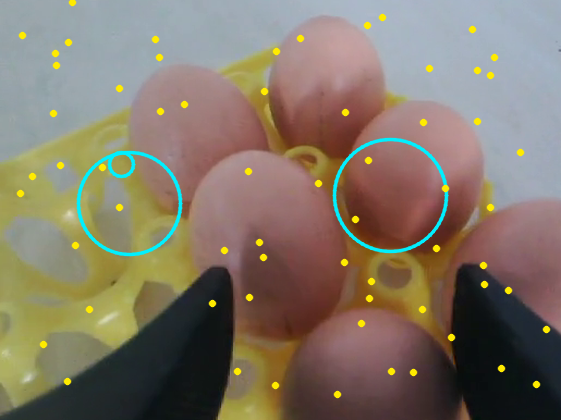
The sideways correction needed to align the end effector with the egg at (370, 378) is 0.005 m to the right.
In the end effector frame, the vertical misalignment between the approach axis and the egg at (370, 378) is 0.006 m down.
